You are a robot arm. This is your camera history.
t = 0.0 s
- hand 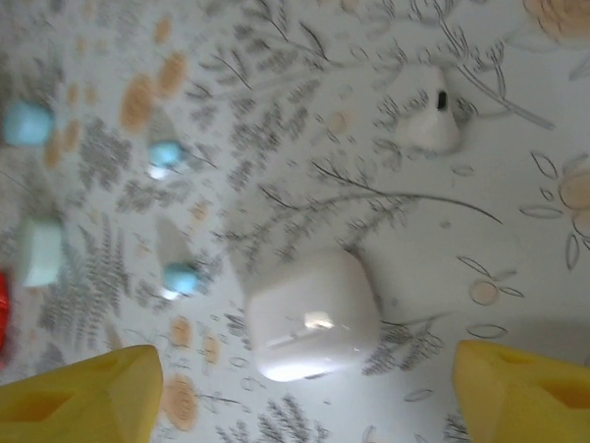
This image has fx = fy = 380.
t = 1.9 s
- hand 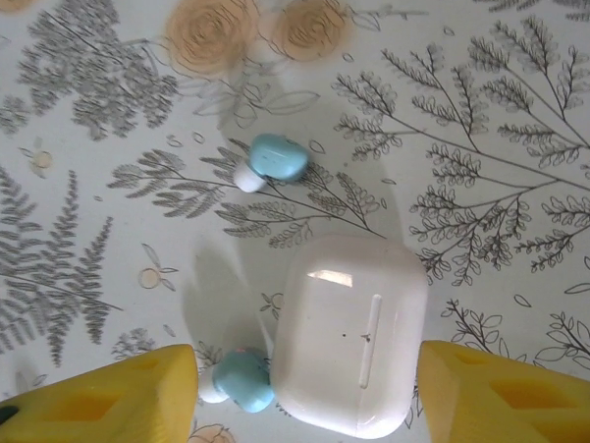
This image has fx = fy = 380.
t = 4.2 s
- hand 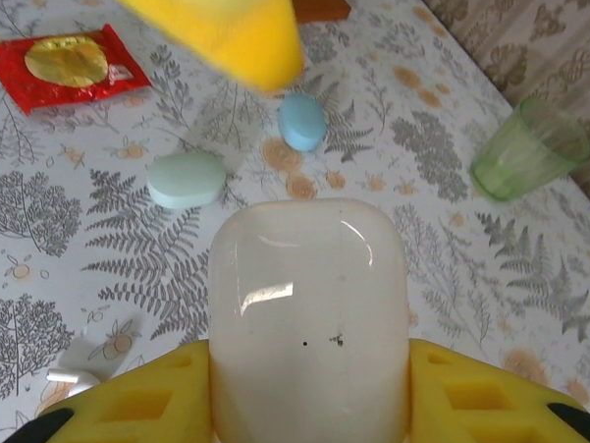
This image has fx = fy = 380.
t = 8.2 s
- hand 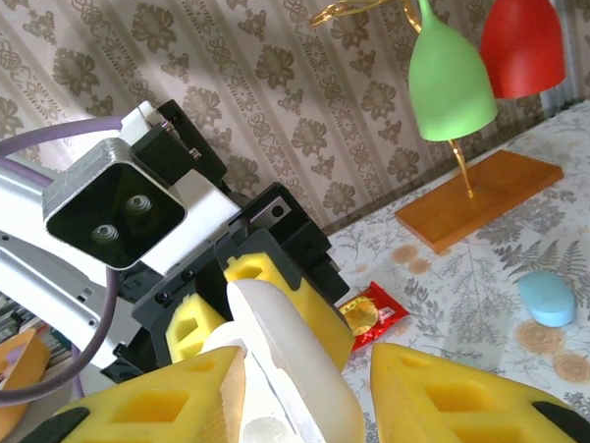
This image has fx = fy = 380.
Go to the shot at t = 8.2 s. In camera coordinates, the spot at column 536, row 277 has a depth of 38.5 centimetres.
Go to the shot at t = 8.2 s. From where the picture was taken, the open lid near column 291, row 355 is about 9.4 centimetres away.
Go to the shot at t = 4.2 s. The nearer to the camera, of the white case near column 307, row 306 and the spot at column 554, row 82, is the white case near column 307, row 306.
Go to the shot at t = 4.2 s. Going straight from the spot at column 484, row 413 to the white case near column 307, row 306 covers 3.6 centimetres.
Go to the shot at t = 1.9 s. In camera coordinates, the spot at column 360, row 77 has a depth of 14.3 centimetres.
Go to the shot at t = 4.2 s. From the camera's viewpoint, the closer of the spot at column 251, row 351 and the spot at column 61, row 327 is the spot at column 251, row 351.
